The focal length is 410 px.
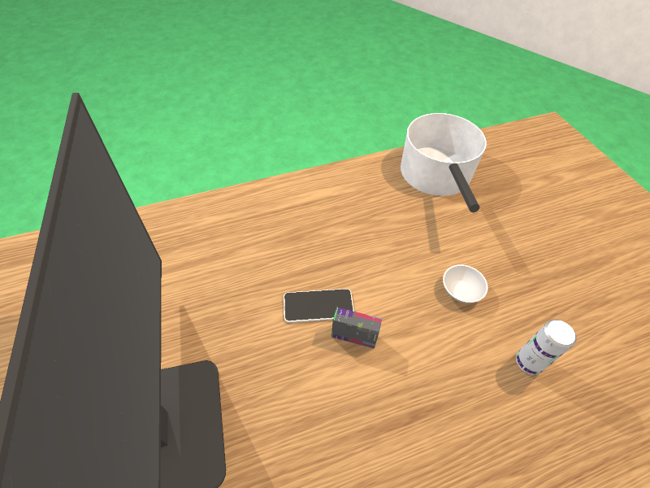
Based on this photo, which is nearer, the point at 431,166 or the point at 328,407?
the point at 328,407

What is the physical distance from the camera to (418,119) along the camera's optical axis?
1.10 metres

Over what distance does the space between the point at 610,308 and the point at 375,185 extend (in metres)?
0.60

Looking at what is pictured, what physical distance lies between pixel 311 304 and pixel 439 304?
273 millimetres

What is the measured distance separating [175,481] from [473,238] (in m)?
0.79

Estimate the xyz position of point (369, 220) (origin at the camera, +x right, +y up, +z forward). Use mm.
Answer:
(110, 60, 1028)

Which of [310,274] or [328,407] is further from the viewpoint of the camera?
[310,274]

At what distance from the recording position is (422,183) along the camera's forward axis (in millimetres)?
1071

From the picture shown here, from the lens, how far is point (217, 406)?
73.7 centimetres

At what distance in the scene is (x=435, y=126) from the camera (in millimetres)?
1144

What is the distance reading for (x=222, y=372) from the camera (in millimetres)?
784

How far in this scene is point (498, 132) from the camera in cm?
125.5

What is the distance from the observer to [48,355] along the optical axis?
35.8 cm

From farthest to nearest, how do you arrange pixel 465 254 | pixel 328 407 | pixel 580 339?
pixel 465 254 > pixel 580 339 > pixel 328 407

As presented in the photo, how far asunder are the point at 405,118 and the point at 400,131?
13.2 centimetres

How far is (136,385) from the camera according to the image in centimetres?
56.5

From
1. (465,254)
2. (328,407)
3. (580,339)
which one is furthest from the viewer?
(465,254)

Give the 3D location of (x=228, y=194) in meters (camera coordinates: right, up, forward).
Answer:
(-0.248, 0.127, 1.068)

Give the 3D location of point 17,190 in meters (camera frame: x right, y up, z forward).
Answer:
(-1.502, 0.260, 2.022)

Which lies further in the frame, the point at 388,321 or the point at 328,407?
the point at 388,321

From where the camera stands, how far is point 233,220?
1014 mm

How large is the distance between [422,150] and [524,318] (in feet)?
1.80

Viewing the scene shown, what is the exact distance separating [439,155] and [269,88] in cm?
175.5
